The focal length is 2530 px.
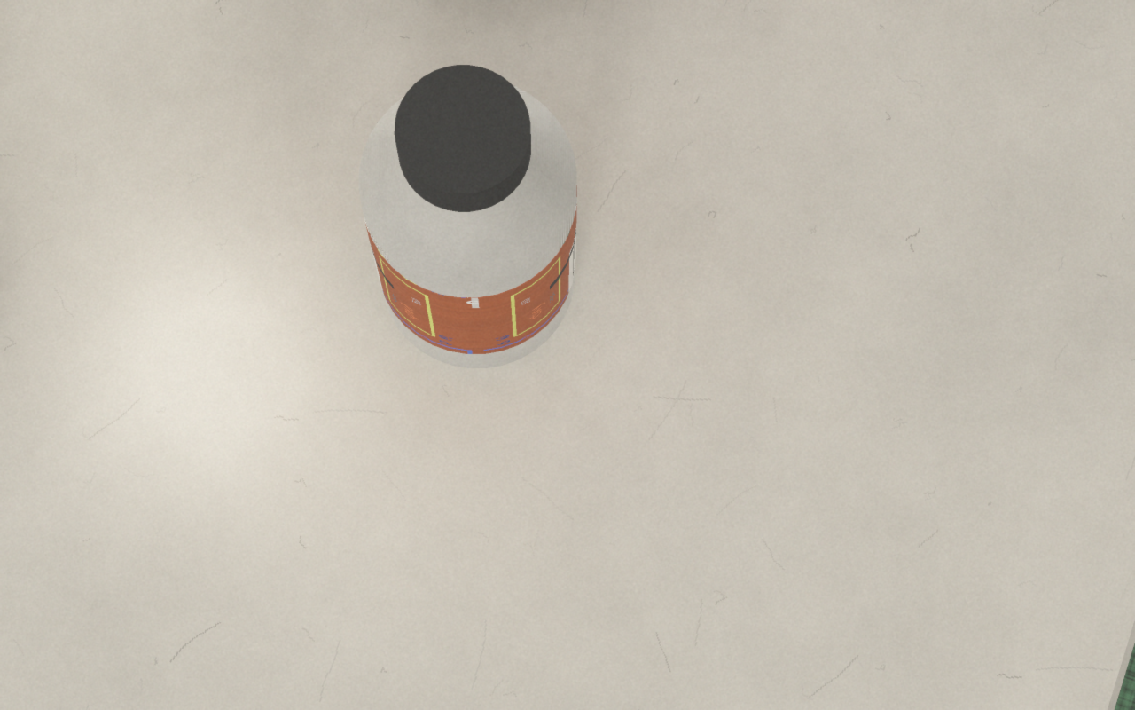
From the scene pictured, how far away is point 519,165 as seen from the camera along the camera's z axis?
55.3cm

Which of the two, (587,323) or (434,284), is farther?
(587,323)

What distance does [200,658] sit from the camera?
2.095 feet

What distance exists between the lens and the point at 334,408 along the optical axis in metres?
0.66

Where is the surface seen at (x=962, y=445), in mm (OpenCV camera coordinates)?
(102, 23, 653)

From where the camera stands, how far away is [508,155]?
1.815 feet

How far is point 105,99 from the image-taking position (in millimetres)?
676

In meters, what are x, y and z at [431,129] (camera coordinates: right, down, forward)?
(-0.030, -0.050, 0.555)

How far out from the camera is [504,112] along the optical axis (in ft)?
1.82

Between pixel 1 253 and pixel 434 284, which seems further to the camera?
pixel 1 253

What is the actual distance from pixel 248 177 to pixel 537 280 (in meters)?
0.11

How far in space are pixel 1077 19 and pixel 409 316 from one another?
20.2cm

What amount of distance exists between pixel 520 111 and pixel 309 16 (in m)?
0.14

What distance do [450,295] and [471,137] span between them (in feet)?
0.17

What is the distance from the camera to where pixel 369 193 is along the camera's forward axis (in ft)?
1.91

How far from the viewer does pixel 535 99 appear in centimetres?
59.2

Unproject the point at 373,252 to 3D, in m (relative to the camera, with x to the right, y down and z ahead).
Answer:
(-0.047, -0.025, 0.612)

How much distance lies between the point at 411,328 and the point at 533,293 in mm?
47

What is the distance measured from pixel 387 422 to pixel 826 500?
0.12 m

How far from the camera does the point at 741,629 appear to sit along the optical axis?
64.1 centimetres

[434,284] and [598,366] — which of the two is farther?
[598,366]
